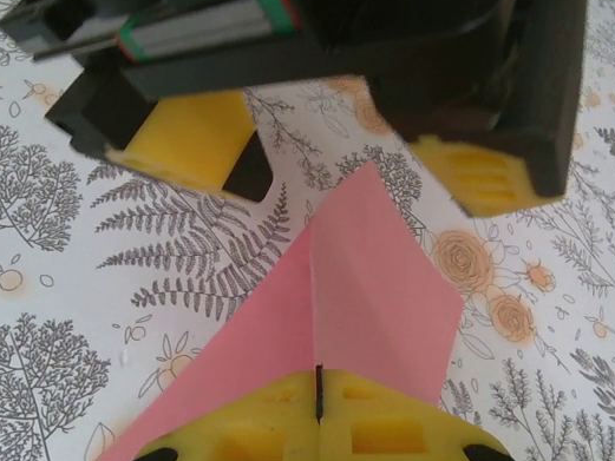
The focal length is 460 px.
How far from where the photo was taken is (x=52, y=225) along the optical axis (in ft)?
0.690

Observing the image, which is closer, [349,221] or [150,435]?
[150,435]

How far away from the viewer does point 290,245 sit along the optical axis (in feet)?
0.791

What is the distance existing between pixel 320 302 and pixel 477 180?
14.2 centimetres

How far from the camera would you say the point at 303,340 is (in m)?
0.220

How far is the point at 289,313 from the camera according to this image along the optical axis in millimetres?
224

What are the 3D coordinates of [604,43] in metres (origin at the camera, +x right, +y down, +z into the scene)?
(0.278, -0.175, 0.418)

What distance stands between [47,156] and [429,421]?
0.219 m

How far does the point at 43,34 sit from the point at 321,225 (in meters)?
0.169

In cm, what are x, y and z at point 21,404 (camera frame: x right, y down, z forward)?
(-11.1, 6.8, 18.1)

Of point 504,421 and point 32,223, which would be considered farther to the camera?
point 504,421

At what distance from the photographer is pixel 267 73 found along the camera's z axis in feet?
0.244

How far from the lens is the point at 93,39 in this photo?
93 millimetres

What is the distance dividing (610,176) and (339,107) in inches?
8.65

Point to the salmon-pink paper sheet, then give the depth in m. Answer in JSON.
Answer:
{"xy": [371, 277], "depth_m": 0.242}

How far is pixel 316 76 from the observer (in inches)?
2.77

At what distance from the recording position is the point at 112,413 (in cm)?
18.8

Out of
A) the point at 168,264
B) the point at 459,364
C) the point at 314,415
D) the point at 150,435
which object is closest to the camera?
the point at 314,415
